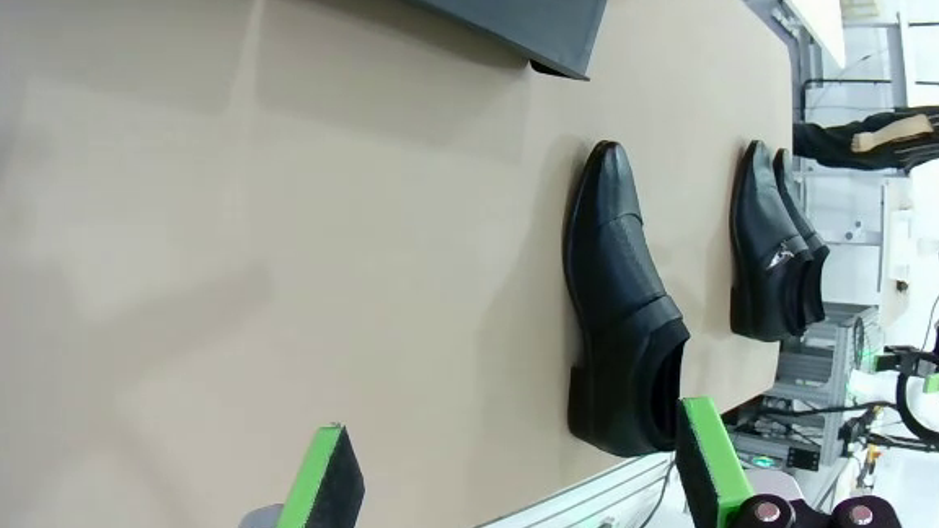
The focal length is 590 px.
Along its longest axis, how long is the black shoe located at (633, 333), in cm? I make the black shoe located at (633, 333) about 26.3 centimetres.
